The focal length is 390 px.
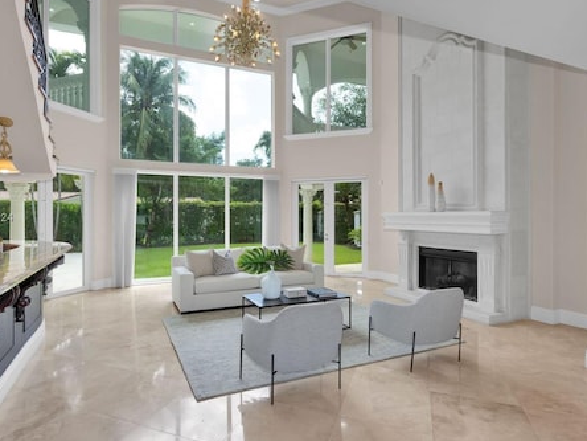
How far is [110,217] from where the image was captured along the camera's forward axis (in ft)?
24.1

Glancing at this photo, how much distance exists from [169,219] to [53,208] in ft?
7.41

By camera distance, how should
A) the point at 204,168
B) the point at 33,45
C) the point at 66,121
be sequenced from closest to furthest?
the point at 33,45 < the point at 66,121 < the point at 204,168

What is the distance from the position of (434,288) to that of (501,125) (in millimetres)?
2725

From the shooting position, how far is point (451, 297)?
3893 mm

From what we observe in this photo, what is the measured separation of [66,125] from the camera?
6418mm

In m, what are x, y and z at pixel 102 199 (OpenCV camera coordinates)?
(-3.66, -0.40, 7.22)

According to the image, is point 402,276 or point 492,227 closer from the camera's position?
point 492,227

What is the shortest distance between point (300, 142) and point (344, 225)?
2.18m

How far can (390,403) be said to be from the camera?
3112mm

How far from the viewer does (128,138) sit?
25.3 ft

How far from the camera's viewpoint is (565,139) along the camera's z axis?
540cm

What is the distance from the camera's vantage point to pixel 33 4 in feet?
9.34

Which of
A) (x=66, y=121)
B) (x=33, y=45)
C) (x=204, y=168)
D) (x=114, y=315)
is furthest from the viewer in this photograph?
(x=204, y=168)

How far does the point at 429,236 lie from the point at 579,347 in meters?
2.62

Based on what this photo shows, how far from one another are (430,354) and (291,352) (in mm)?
1824

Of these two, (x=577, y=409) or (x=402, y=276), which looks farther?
(x=402, y=276)

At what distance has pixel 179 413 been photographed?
2.85 metres

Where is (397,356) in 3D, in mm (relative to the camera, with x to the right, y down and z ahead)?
(1037, 1380, 4057)

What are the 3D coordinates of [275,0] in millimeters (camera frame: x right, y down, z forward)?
(-442, -5119, 9090)

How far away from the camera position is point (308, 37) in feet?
30.0

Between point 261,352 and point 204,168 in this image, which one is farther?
point 204,168

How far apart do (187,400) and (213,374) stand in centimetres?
50
